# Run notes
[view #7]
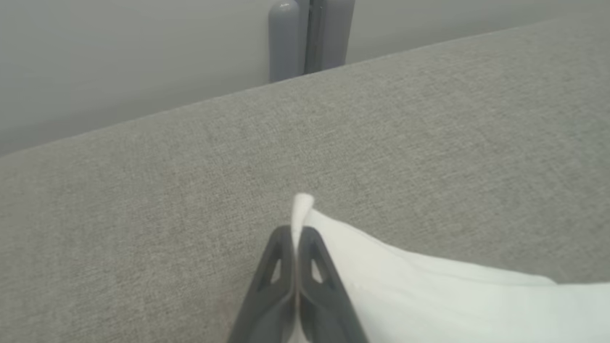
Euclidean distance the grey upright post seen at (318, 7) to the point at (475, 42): 264 mm
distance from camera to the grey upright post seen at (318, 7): 437 mm
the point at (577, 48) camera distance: 219 mm
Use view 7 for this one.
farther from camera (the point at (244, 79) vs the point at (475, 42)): the point at (244, 79)
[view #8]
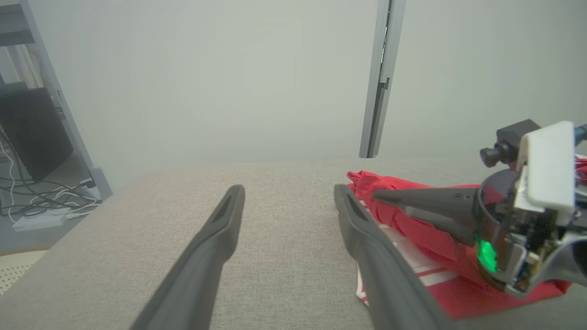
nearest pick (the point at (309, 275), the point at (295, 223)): the point at (309, 275)
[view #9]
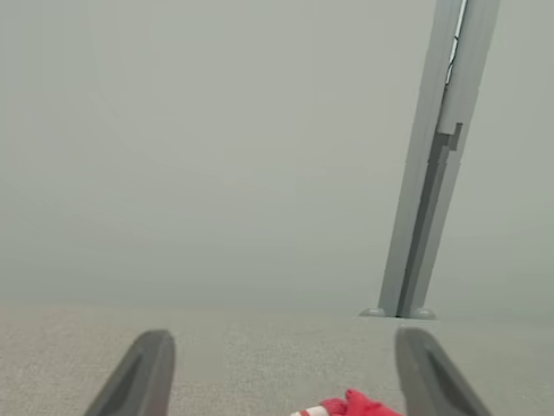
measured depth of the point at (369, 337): 429 mm
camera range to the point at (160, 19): 655 mm
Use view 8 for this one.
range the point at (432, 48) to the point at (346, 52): 252 mm
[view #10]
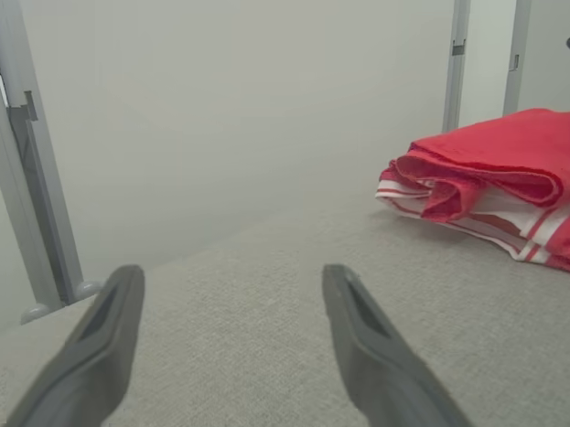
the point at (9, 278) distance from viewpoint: 513 mm
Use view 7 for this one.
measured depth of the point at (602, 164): 165 mm
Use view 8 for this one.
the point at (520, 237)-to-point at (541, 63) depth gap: 537 mm
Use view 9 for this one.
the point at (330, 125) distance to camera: 699 mm
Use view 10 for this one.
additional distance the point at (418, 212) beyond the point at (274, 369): 172 mm
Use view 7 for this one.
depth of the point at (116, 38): 372 mm
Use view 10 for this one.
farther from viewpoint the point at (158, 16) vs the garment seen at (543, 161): the point at (158, 16)
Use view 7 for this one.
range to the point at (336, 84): 185 mm
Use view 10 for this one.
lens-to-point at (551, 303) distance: 273 mm
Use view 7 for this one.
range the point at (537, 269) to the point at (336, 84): 122 mm
